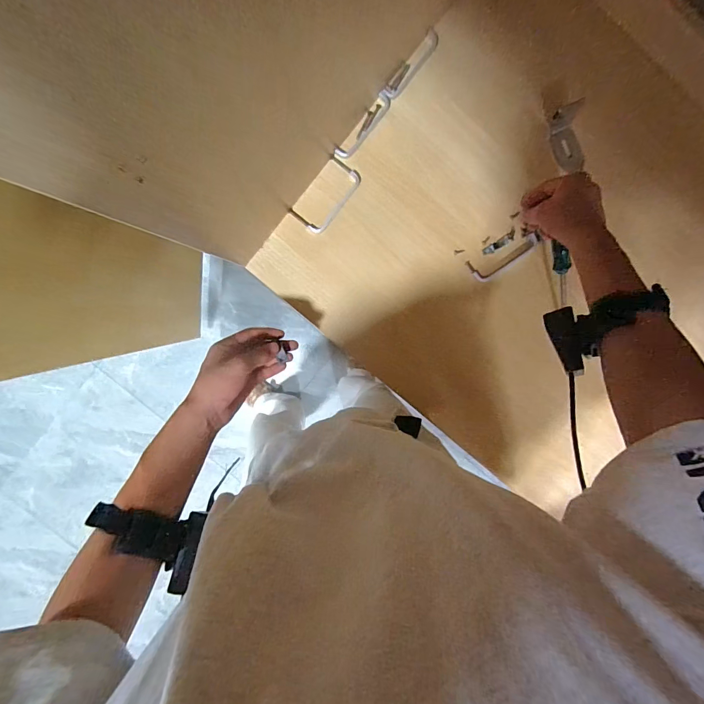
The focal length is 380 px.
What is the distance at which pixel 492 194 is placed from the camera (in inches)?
21.79

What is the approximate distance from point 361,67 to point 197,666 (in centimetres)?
61.9

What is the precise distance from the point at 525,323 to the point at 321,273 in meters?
0.307

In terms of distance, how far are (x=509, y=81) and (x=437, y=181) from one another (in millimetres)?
162

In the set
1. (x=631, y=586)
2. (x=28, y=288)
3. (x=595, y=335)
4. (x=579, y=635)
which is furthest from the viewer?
(x=28, y=288)

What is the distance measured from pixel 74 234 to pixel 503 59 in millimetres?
722

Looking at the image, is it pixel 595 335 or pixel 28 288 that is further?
pixel 28 288

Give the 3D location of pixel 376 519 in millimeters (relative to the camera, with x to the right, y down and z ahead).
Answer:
(19, 126, 290)

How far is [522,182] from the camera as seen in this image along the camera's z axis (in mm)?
549

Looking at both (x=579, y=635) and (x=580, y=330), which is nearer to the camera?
(x=579, y=635)

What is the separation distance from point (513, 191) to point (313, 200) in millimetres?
287

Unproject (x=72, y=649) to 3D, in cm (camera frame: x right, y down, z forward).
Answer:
(-19.6, 20.9, 27.0)

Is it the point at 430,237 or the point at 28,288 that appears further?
the point at 28,288

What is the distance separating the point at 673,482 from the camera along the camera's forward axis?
254mm

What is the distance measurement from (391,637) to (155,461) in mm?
283

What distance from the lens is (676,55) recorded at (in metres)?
0.511

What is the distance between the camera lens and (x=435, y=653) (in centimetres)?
17.2

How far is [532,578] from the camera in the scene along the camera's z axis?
0.192 m

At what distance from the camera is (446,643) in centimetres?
17.6

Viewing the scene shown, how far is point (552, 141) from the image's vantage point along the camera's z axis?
0.538 metres

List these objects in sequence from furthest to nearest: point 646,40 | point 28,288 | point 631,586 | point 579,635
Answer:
point 28,288, point 646,40, point 631,586, point 579,635

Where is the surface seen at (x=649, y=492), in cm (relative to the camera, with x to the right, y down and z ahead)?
(20.2, 9.5, 26.2)

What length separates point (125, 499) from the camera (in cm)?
35.7
